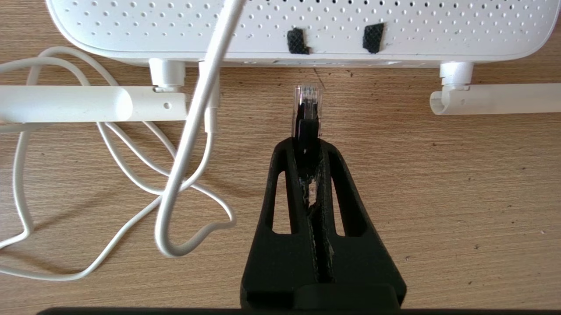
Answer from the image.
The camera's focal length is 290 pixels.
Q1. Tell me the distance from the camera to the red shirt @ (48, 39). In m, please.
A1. Can't see any red shirt.

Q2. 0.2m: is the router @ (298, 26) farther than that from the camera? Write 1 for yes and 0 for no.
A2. 0

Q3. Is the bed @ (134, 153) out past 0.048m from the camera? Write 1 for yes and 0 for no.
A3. Not in the image.

